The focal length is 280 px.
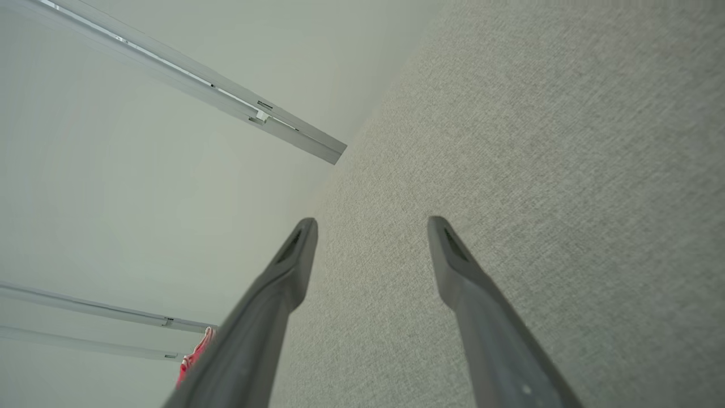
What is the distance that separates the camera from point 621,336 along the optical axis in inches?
4.03

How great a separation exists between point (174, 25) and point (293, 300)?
27.56 inches

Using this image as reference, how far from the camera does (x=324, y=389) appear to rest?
23.6 cm

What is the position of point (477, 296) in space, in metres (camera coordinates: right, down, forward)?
(0.030, 0.025, 0.073)

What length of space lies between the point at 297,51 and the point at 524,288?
0.64 metres

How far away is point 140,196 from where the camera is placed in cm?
77.9

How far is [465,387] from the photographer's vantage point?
14.3 cm

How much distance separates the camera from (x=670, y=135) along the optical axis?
11.0cm

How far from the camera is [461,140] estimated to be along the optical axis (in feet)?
0.67

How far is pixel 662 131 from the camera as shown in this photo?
112 mm

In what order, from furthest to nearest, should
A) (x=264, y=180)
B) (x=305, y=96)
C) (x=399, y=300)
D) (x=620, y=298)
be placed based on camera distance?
(x=264, y=180) > (x=305, y=96) > (x=399, y=300) > (x=620, y=298)

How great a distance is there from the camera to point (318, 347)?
26.4cm

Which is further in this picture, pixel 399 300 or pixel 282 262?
pixel 399 300

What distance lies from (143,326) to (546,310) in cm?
137.1

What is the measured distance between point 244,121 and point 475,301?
730 millimetres

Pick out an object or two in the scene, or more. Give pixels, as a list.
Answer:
- garment (195, 355)

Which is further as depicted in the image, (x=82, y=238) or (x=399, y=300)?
(x=82, y=238)

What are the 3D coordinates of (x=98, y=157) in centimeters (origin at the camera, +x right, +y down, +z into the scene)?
(-67.2, -11.6, 69.0)
